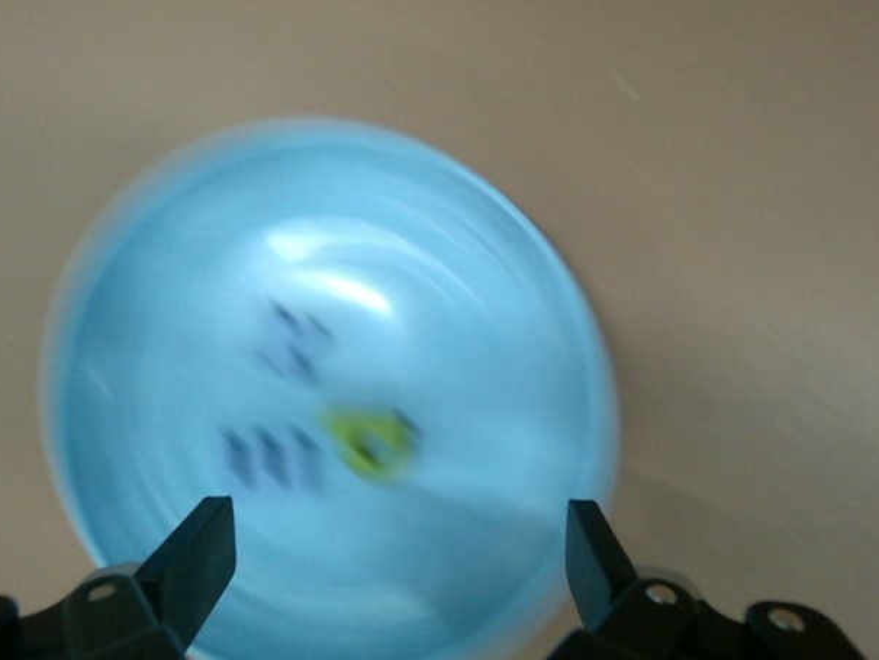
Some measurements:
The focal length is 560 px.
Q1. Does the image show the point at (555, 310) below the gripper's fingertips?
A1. no

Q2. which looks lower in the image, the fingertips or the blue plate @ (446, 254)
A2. the fingertips

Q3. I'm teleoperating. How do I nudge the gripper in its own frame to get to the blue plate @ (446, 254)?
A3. right: 1.4 centimetres, up: 8.1 centimetres, forward: 4.2 centimetres

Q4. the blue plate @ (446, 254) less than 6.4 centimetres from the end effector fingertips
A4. no

